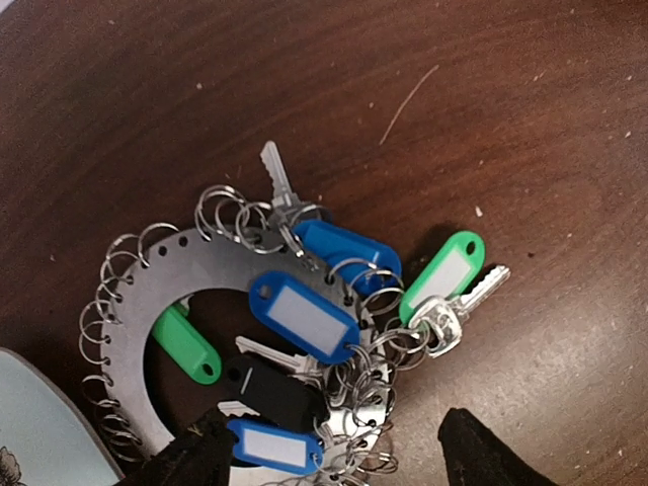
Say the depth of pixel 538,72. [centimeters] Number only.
14.7
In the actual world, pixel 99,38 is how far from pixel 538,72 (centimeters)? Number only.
27.5
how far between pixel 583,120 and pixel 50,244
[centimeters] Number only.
31.2
